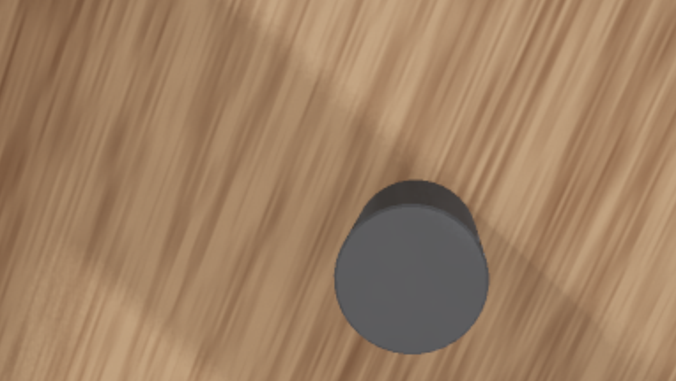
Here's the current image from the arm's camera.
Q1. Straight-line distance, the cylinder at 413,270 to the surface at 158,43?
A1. 11.6 cm.

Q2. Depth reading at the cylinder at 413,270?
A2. 19.0 cm.

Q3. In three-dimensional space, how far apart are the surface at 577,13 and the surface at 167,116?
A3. 13.7 cm.

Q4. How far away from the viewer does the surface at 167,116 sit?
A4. 24.5 cm.

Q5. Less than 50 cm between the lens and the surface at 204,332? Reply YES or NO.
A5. YES.

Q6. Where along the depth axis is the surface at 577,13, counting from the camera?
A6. 22.3 cm.

